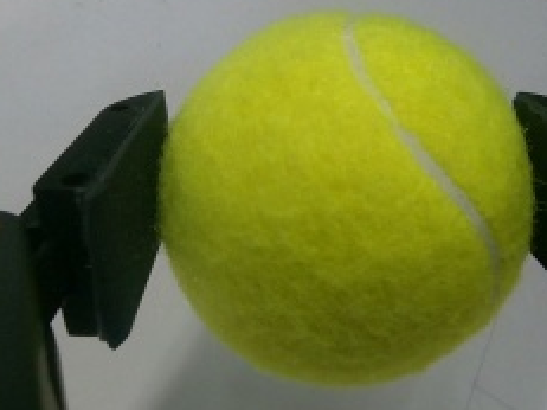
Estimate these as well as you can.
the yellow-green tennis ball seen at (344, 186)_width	0.066 meters
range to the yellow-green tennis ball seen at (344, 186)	0.078 meters
